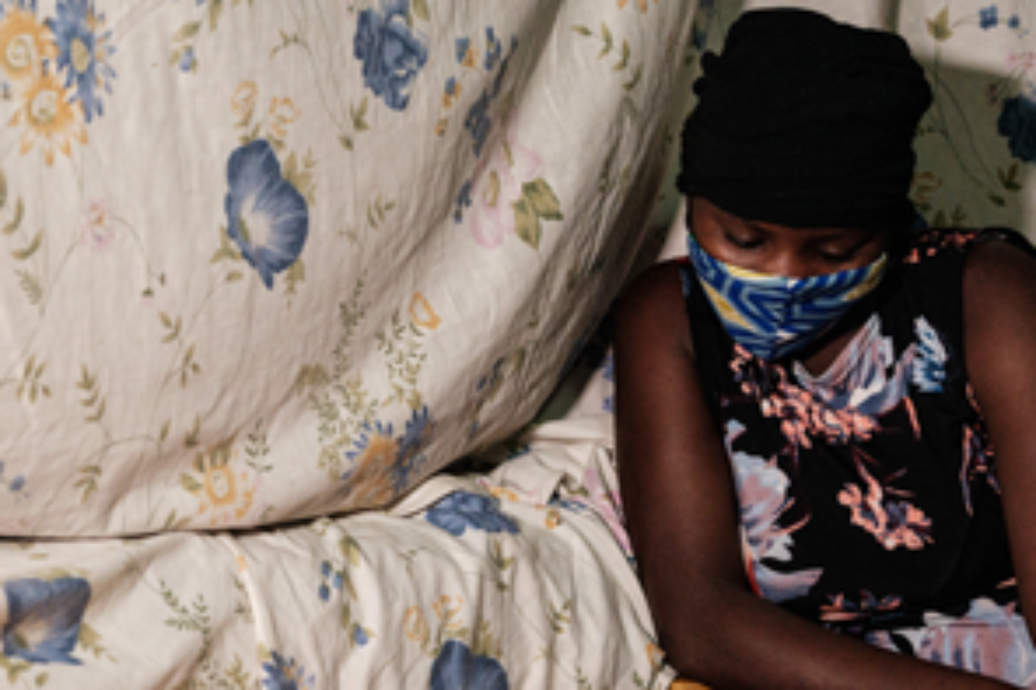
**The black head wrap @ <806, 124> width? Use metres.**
0.21 m

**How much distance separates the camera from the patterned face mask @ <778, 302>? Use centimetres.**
142 cm

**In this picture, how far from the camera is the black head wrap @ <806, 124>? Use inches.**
54 in

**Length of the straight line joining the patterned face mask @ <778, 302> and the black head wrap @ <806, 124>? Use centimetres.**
16 cm

